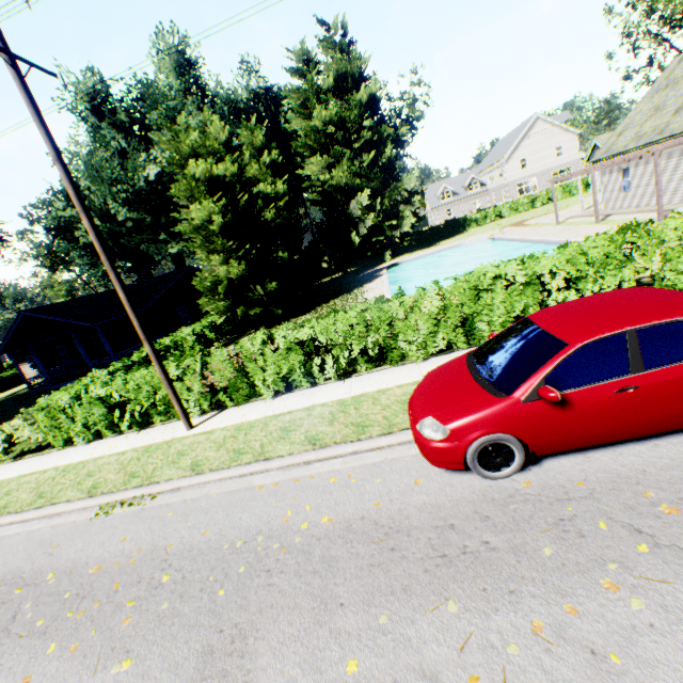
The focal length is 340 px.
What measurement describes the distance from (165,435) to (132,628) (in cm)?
583

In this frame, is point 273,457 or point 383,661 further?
point 273,457

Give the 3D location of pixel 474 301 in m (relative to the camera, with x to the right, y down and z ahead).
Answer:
(3.20, -0.96, 8.23)

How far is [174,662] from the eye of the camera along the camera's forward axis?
3.56m

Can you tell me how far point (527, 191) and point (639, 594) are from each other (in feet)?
221

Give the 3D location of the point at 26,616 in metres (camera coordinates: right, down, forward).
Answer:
(-4.45, 3.88, 4.82)

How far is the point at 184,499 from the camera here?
251 inches

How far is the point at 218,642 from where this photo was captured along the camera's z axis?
362 cm

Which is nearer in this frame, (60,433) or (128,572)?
(128,572)

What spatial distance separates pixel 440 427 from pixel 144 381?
29.4ft

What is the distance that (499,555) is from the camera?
3.56 metres

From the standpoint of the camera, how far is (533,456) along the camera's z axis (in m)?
4.38

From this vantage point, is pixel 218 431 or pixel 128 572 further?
pixel 218 431

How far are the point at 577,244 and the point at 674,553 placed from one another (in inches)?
288

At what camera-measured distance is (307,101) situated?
36000 mm

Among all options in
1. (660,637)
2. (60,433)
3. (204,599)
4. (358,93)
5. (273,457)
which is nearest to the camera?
(660,637)

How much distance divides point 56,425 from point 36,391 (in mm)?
21573

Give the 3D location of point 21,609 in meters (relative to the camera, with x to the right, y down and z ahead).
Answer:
(-4.65, 3.91, 4.97)

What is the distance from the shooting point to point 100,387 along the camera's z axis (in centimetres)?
1046

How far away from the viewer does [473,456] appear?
14.5 feet

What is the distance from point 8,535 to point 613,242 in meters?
14.6

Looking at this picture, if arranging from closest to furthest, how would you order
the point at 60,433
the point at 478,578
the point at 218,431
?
1. the point at 478,578
2. the point at 218,431
3. the point at 60,433

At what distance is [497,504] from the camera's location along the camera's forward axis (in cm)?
416
